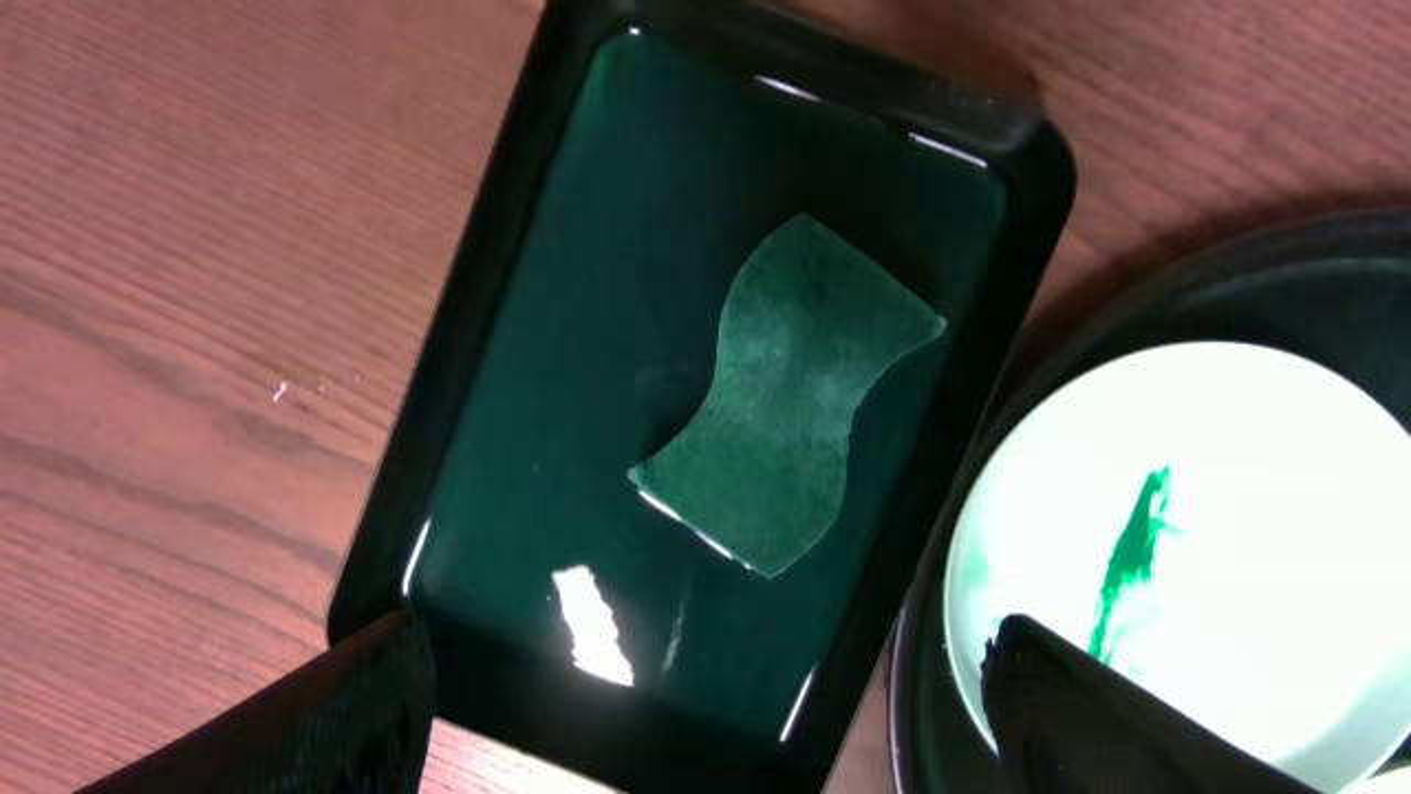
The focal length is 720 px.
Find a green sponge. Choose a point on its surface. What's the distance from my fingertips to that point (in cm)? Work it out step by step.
Where the fingertips would meet: at (704, 651), depth ≈ 9.5 cm
Green sponge: at (825, 320), depth ≈ 25.1 cm
Forward = object depth - fingertip depth = 25.1 - 9.5 = 15.6 cm
Right of the fingertips ≈ 4.1 cm
Down from the fingertips ≈ -6.1 cm
Straight-line distance = sqrt(forward^2 + right^2 + down^2) = sqrt(15.6^2 + 4.1^2 + (-6.1)^2) = 17.2 cm
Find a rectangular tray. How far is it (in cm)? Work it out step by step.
Location: (708, 122)
Opposite edges: (441, 299), (944, 496)
Size in pixels = sqrt((944 - 441)^2 + (496 - 299)^2) = 540 px
Real size ≈ 18.9 cm
Distance from the camera = focal length * real size / size in pixels = 720 * 18.9 / 540 = 25.2 cm
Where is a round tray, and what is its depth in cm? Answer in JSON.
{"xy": [1301, 290], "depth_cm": 27.3}
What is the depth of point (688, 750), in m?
0.289
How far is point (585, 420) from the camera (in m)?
0.283
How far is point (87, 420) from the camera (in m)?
0.290
